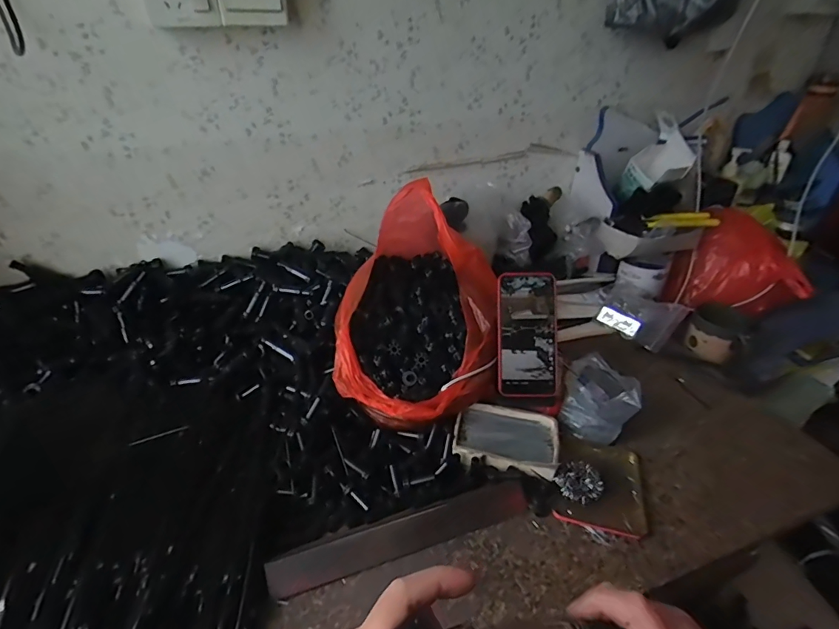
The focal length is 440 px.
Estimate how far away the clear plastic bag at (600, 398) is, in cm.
61.4
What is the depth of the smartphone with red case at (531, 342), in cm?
58.4
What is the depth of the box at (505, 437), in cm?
56.6
